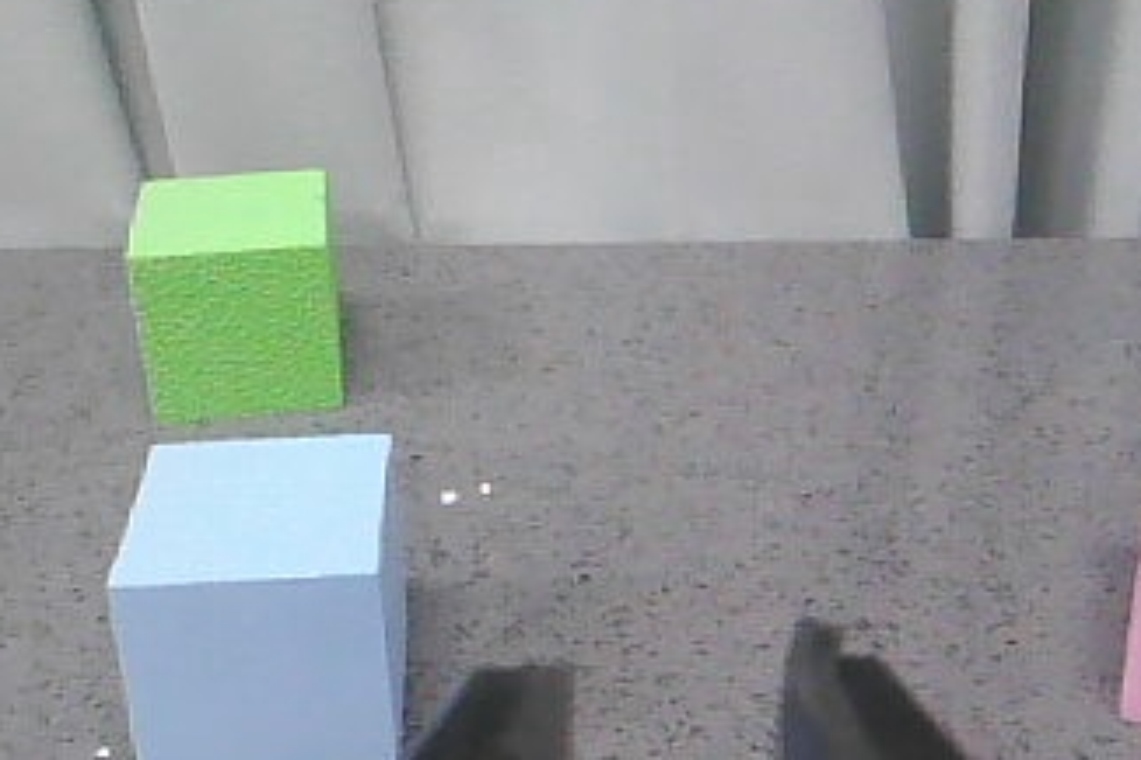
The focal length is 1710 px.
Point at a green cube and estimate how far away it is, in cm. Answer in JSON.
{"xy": [229, 260], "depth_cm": 53.3}
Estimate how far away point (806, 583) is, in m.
0.482
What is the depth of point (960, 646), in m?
0.456
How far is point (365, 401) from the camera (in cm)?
57.3
